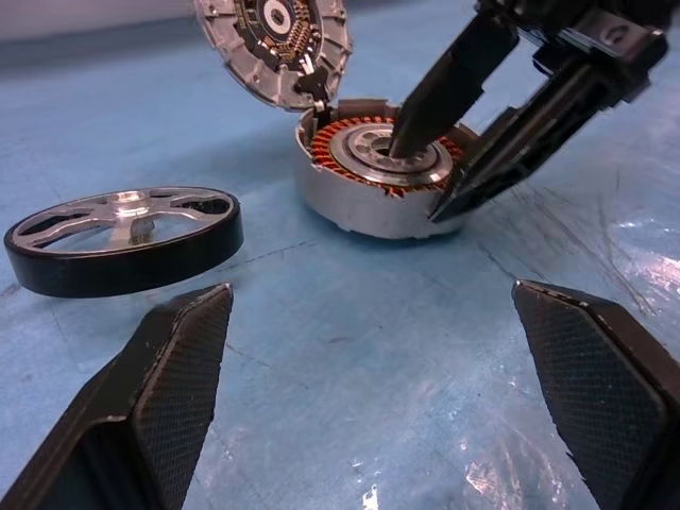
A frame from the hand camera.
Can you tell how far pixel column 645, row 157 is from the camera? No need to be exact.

0.29 m

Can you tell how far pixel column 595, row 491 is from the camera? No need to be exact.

0.07 m

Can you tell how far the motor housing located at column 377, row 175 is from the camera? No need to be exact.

0.20 m

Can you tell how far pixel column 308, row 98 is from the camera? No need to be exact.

0.24 m

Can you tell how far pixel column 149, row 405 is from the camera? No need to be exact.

0.06 m

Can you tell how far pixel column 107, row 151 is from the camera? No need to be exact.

0.28 m

